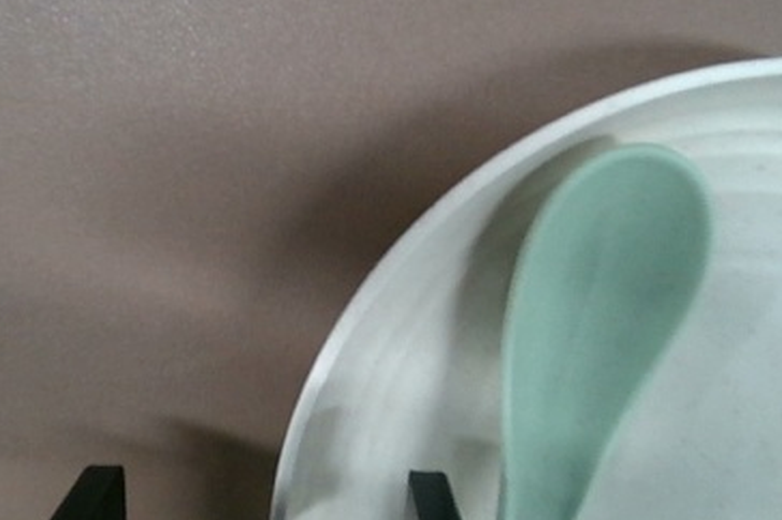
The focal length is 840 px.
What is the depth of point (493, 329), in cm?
18.0
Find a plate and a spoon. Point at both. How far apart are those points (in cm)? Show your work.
Plate: pixel (712, 482), depth ≈ 18.7 cm
Spoon: pixel (617, 246), depth ≈ 16.9 cm
Gap across the image ≈ 6.1 cm
Depth gap = 18.7 - 16.9 = 1.8 cm
Total distance = √(gap across the image² + depth gap²) = √(6.1² + 1.8²) = 6.4 cm
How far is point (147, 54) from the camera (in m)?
0.171
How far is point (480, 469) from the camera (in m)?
0.185
